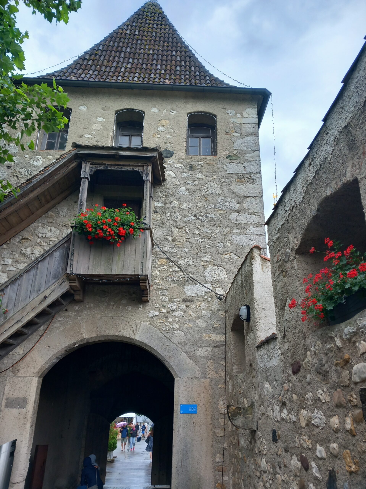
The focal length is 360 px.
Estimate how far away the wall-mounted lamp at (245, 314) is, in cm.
460.2
